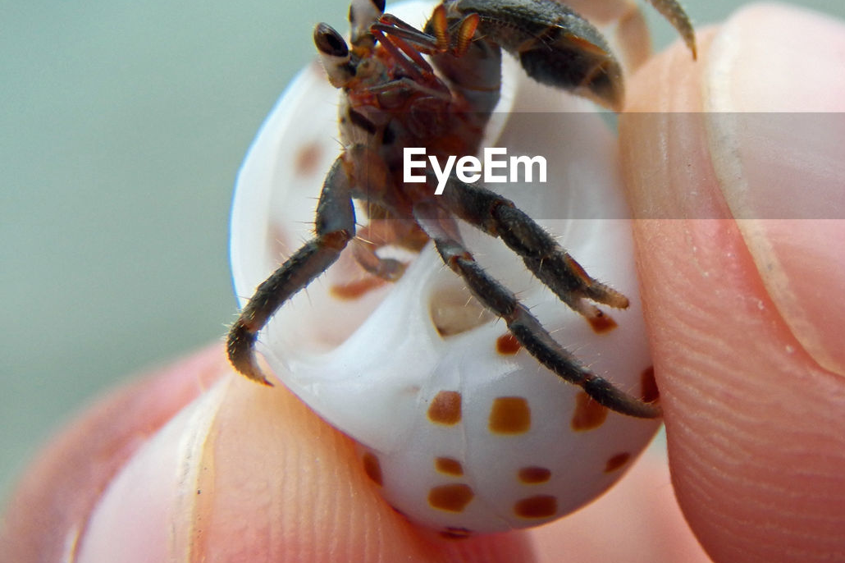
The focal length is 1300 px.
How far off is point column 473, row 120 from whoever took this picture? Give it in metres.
It's about 0.044 m away.
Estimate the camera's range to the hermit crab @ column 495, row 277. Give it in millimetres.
I'd estimate 42 mm.
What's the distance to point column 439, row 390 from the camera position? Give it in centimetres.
Looks like 3.9 cm.
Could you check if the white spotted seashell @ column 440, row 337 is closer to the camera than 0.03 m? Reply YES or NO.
NO
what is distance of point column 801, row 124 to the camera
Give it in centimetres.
Roughly 4.0 cm from the viewpoint.
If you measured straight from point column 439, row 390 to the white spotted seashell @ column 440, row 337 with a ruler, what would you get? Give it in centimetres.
Just about 0.2 cm.
